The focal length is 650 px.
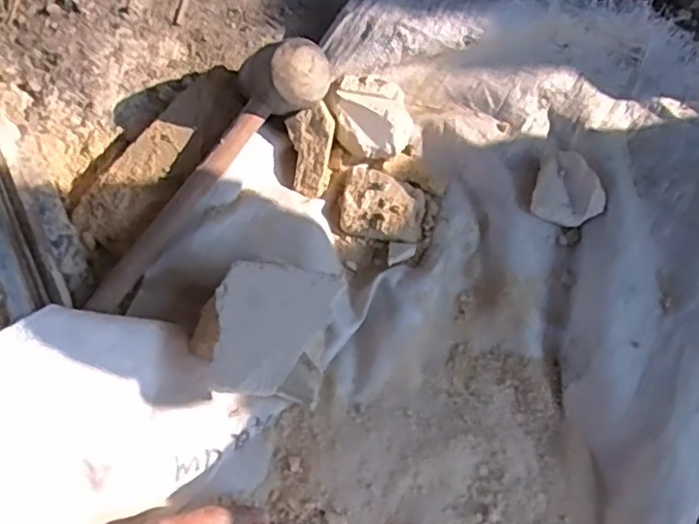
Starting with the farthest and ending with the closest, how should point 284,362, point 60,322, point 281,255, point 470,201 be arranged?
point 470,201, point 281,255, point 284,362, point 60,322

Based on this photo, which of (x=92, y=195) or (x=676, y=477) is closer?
(x=676, y=477)

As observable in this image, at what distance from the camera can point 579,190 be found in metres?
0.584

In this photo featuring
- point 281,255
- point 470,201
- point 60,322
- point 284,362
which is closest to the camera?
point 60,322

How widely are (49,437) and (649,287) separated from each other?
1.571ft

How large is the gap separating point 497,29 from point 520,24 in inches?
0.89

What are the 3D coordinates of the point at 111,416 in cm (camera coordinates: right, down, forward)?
(-16.2, 10.5, 44.4)

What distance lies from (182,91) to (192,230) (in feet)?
0.480

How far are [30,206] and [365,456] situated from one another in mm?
349

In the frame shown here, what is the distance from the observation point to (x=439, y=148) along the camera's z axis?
62.5cm

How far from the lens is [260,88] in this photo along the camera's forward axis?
1.829 ft

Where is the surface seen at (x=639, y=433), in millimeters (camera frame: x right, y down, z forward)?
(227, 135, 511)

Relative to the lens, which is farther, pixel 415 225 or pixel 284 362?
pixel 415 225

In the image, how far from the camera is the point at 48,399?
1.373 feet

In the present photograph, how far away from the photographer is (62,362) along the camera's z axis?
0.427 metres

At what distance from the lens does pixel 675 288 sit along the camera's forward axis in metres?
0.564

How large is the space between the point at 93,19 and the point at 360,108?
0.934ft

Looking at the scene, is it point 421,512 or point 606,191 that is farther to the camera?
point 606,191

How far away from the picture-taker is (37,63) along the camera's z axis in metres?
0.624

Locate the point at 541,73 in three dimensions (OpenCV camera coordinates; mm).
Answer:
(188, -184, 638)

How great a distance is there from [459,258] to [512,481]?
0.630 ft

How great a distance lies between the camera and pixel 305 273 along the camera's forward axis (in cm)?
50.4

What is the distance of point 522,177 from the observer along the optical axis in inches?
23.93
